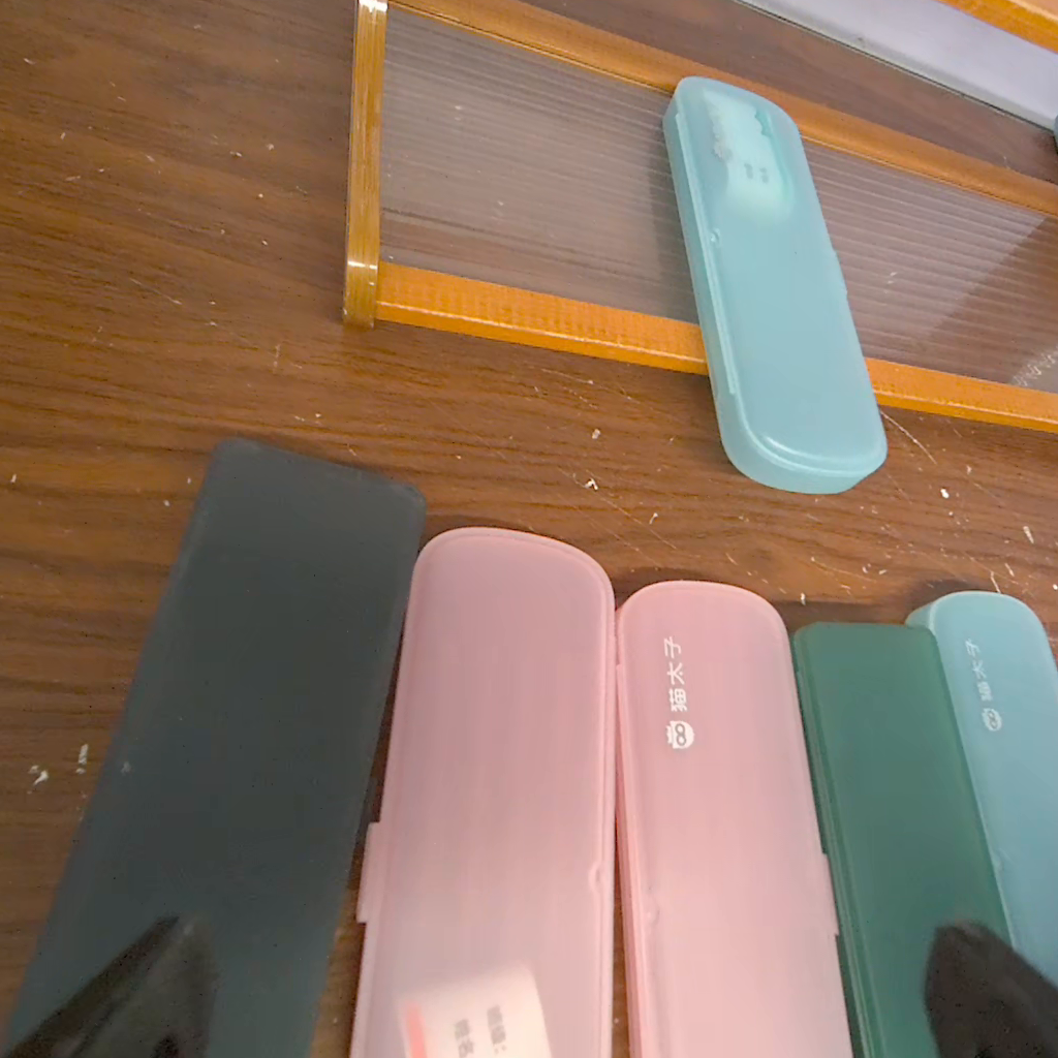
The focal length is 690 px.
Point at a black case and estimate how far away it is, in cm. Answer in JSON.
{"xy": [222, 821], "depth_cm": 18.4}
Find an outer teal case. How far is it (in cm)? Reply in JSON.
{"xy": [787, 366], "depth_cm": 30.5}
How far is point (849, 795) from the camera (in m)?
0.259
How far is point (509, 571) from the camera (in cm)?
24.8
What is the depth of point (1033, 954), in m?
0.266
